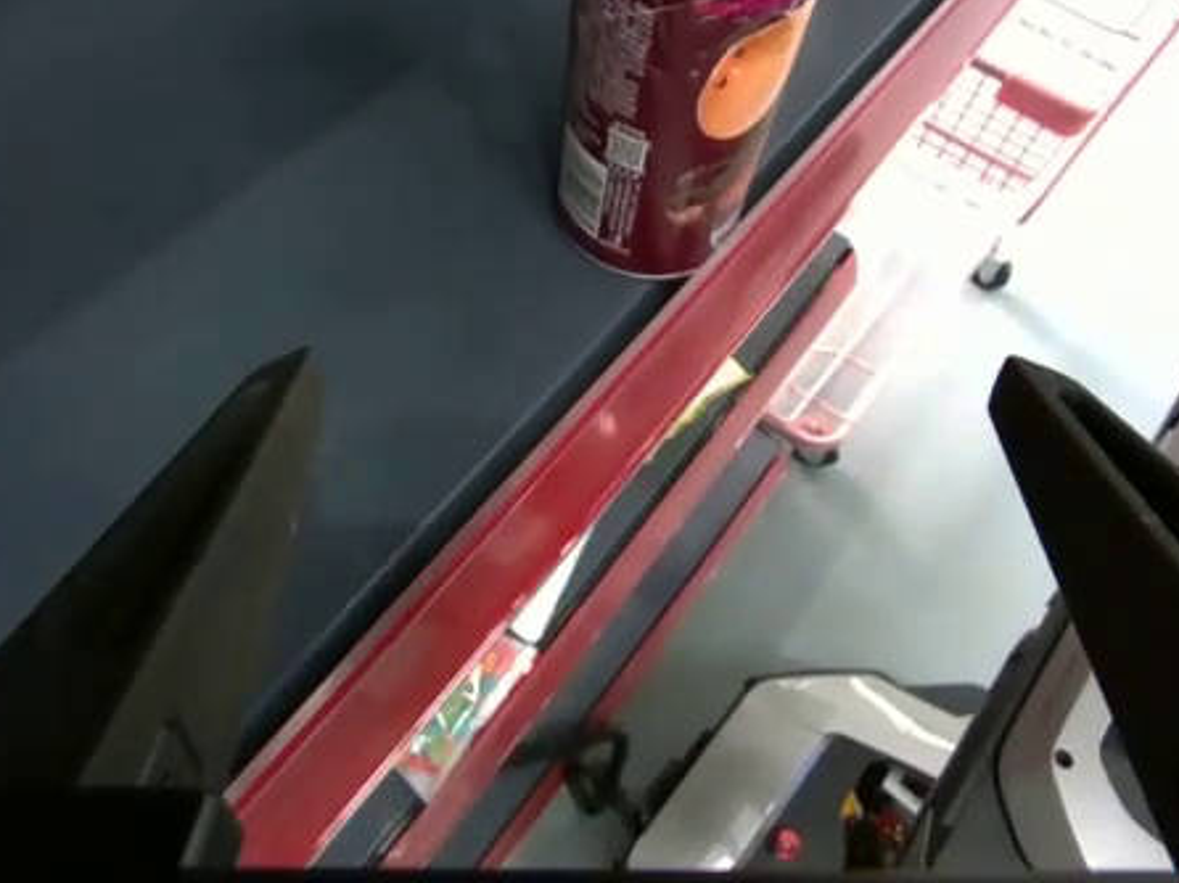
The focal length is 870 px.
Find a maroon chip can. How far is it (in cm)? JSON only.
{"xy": [691, 1], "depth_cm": 21.9}
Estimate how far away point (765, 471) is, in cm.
121.3
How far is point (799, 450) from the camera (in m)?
1.351
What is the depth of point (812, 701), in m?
0.969
